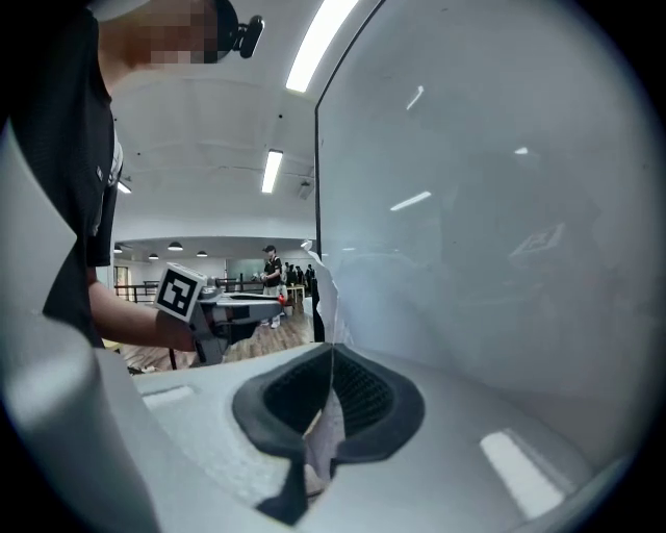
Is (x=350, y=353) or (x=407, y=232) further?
(x=407, y=232)

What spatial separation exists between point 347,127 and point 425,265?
0.979 ft

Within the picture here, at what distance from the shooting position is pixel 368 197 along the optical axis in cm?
20.4

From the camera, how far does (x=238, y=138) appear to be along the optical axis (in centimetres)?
218.3

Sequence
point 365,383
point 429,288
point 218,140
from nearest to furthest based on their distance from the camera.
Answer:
point 365,383
point 429,288
point 218,140

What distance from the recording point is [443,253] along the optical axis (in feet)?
0.38

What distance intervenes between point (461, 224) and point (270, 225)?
4343mm

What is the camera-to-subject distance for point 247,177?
10.507 ft

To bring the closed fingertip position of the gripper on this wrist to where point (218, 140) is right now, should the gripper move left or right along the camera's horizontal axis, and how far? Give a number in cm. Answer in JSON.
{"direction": "left", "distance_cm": 216.8}

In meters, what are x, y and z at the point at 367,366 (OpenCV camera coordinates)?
(0.018, 0.056, 0.076)

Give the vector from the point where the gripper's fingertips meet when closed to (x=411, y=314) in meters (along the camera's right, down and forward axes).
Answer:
(0.084, -0.004, 0.037)

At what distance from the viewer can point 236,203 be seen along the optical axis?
3.45 m

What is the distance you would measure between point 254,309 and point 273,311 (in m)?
0.03

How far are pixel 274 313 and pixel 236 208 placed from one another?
4285 mm

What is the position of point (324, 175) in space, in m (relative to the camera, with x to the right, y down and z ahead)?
(-0.025, -0.223, 0.357)

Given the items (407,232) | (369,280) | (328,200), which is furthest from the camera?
(328,200)

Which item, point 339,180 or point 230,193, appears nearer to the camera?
point 339,180

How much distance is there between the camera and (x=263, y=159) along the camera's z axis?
279.2 cm

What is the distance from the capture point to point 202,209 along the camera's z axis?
309.5 cm

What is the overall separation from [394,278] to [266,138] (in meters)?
3.47

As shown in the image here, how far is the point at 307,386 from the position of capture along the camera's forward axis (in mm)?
80

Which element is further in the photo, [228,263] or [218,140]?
[228,263]

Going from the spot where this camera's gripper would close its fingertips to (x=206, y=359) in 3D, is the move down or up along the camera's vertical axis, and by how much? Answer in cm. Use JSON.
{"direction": "down", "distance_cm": 11.7}

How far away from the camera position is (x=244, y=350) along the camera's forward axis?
2.26 meters

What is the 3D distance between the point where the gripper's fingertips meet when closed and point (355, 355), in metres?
0.03

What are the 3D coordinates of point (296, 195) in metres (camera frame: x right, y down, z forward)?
(-1.064, -1.956, 4.088)

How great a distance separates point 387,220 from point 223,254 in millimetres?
5562
